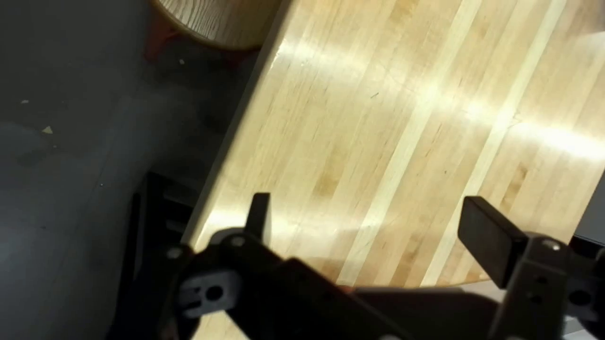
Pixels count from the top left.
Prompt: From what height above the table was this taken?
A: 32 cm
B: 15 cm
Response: A

